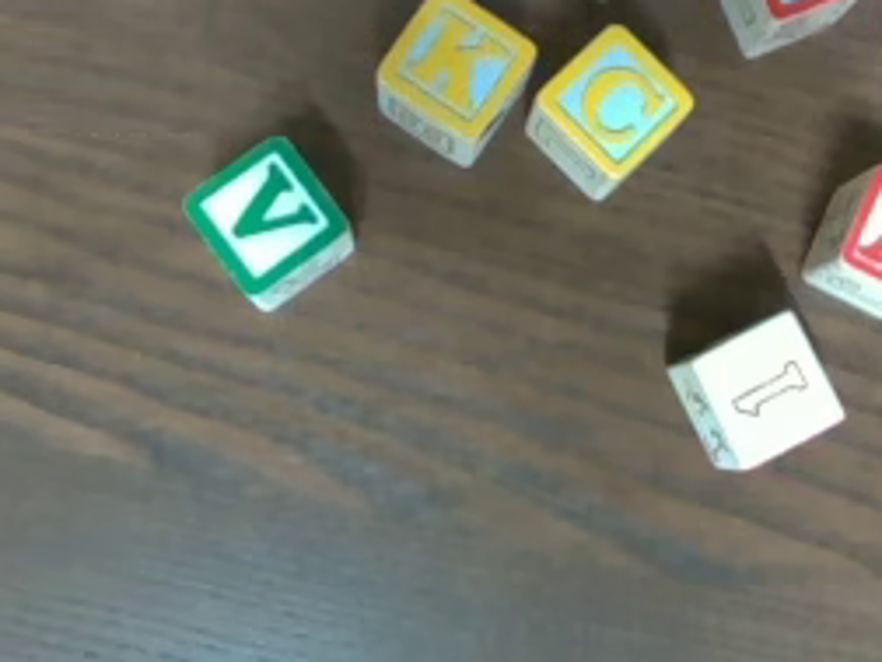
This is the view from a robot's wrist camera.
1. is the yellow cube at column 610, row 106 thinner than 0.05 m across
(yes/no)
Yes
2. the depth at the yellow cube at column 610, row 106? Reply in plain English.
That's 0.283 m.
